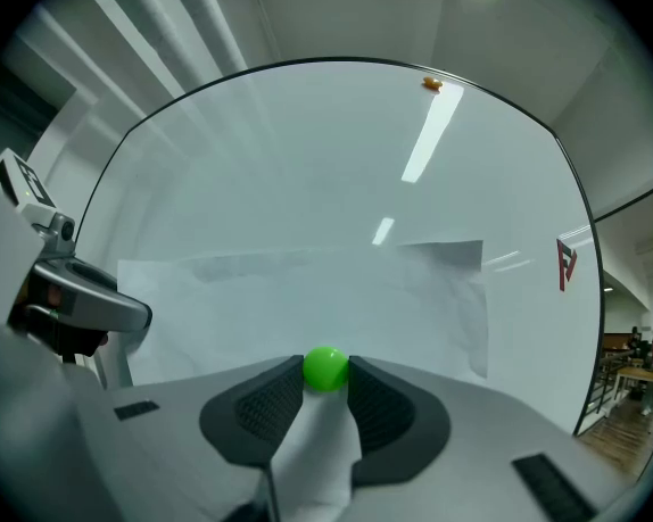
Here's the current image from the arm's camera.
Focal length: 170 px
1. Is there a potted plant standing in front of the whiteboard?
No, there is no potted plant in front of the whiteboard.
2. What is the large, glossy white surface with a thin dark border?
It is a whiteboard.
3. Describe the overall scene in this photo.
A wide-angle camera looks over a gripper with two dark jaws meeting at a bright green round object, in front of a large whiteboard. A wide sheet of white paper lies against the board, and ceiling lights reflect off its glossy surface. Part of another device is visible on the left, and a room with a wood-toned floor and furniture shows at the far right.
4. What's the spatial distance between the spot at pixel x=445, y=292 and the spot @ x=324, y=366, in mm? Just the number.
96
